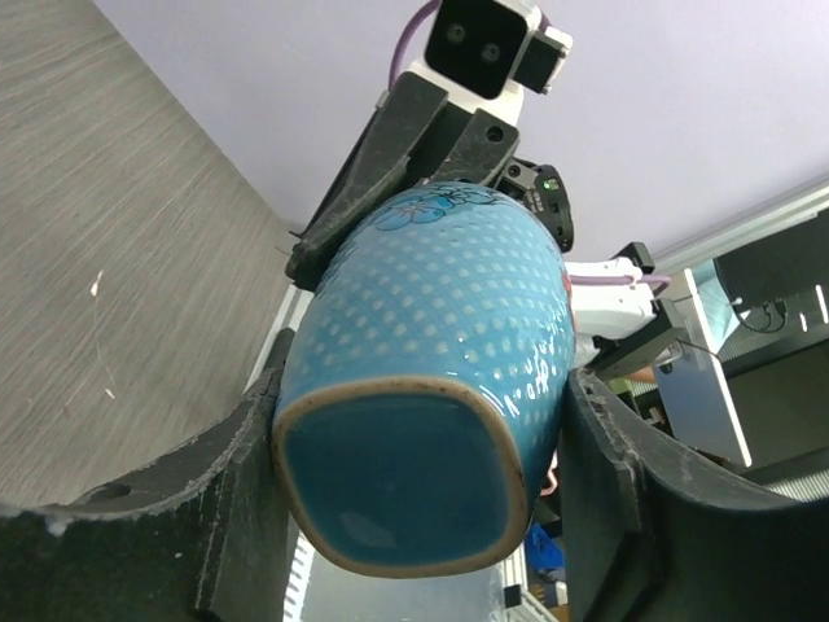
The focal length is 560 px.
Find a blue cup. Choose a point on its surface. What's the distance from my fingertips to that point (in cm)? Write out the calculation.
Where the fingertips would meet: pixel (436, 381), depth ≈ 14.9 cm
Blue cup: pixel (430, 357), depth ≈ 10.7 cm
Forward = object depth − fingertip depth = 10.7 − 14.9 = -4.2 cm
Right of the fingertips ≈ 0.0 cm
Down from the fingertips ≈ -1.0 cm
Straight-line distance = √(forward² + right² + down²) = √((-4.2)² + 0.0² + (-1.0)²) = 4.3 cm
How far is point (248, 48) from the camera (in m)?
0.634
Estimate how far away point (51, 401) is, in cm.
35.8
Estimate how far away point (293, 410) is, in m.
0.104
